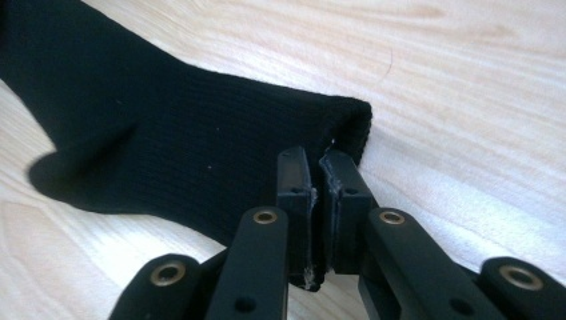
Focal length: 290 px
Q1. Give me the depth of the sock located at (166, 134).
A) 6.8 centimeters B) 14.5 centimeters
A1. B)

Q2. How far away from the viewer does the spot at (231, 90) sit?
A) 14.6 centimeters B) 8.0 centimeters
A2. A)

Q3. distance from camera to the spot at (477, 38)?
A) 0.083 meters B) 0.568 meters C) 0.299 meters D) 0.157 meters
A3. D)

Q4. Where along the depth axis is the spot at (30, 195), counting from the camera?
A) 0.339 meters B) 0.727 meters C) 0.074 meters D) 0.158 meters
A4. D)

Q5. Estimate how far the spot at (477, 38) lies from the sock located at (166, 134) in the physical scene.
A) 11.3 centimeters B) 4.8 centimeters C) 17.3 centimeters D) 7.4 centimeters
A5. C)

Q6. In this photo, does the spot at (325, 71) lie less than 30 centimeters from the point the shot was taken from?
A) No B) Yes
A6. B)

